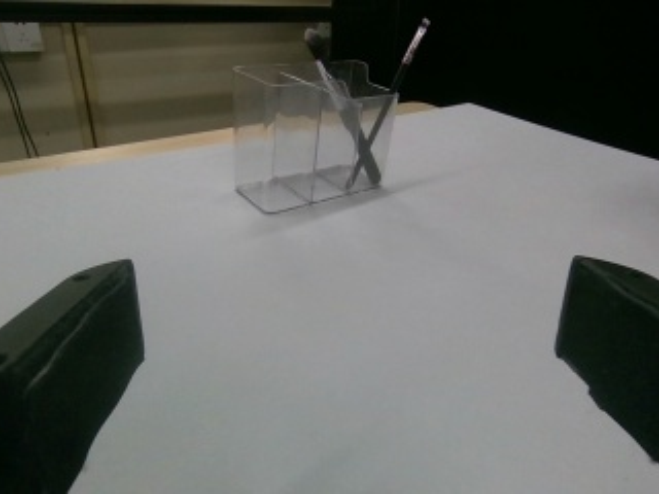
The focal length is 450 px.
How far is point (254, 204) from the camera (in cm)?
36.6
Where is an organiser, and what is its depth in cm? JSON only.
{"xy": [311, 134], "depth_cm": 33.8}
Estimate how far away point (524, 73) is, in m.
1.100
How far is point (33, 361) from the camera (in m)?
0.061
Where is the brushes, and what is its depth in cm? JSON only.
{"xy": [367, 151], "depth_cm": 38.0}
